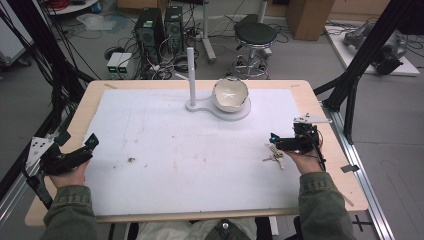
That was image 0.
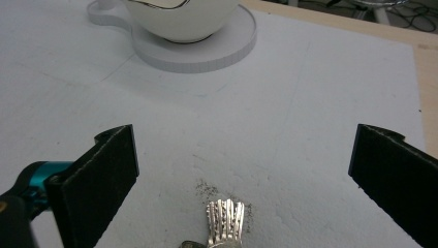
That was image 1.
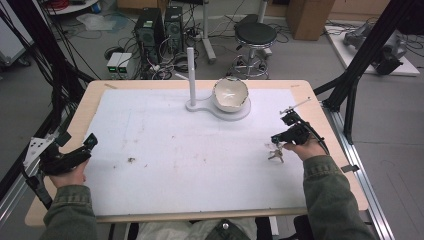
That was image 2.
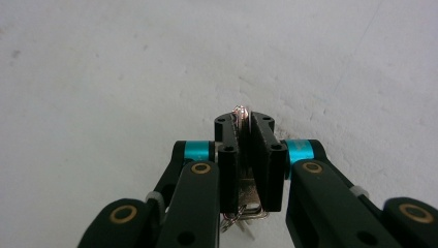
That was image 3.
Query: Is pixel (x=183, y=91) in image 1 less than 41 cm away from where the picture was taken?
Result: Yes
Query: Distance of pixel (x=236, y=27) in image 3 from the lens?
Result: 17.9 cm
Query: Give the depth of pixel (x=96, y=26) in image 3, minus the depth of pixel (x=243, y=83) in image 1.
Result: -5.6 cm
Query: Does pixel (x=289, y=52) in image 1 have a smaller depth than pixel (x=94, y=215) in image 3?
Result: No
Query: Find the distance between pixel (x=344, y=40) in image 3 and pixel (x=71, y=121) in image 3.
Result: 22.6 cm
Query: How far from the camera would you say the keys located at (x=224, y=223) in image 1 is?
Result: 16.2 cm
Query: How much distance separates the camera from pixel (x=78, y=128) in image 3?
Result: 18.6 cm
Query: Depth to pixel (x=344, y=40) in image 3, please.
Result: 16.6 cm
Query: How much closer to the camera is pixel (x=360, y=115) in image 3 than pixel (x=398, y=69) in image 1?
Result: 11.4 cm
